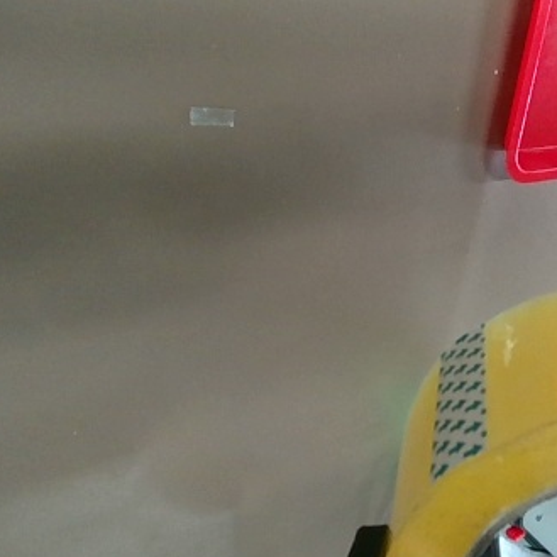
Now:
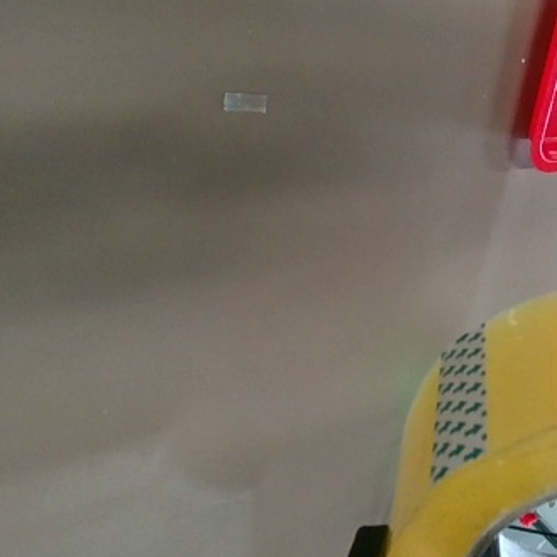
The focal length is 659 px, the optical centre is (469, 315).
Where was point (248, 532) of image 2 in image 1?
[228, 554]
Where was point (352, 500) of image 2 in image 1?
[338, 517]
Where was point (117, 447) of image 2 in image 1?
[89, 469]
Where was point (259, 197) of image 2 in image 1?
[230, 212]
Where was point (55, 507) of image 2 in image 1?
[24, 532]
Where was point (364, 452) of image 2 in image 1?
[347, 470]
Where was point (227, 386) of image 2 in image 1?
[202, 405]
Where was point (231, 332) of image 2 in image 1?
[204, 350]
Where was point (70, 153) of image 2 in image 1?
[31, 169]
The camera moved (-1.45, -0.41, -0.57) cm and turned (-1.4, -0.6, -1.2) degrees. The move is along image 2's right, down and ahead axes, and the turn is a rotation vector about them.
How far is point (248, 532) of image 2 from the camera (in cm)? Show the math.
Match in image 1: (228, 554)
Lens distortion: small
Corrected for the turn = (228, 554) rotated by (1.4, 0.6, 1.2) degrees = (233, 530)
Parallax in x = 233 − 248 = -15 px
Pixels from centre = 233 − 469 = -236 px
Depth = (focal length × move right − pixels from centre × move ahead) ÷ parallax = (659 × (-1.45) − (-236) × (-0.57)) ÷ (-15) = (-955.55 − 134.52) ÷ (-15) = -1090.07 ÷ (-15) = 72.7 cm
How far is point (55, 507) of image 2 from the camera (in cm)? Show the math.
Match in image 1: (24, 532)
Lens distortion: small
Corrected for the turn = (24, 532) rotated by (1.4, 0.6, 1.2) degrees = (33, 504)
Parallax in x = 33 − 55 = -22 px
Pixels from centre = 33 − 469 = -436 px
Depth = (focal length × move right − pixels from centre × move ahead) ÷ parallax = (659 × (-1.45) − (-436) × (-0.57)) ÷ (-22) = (-955.55 − 248.52) ÷ (-22) = -1204.07 ÷ (-22) = 54.7 cm
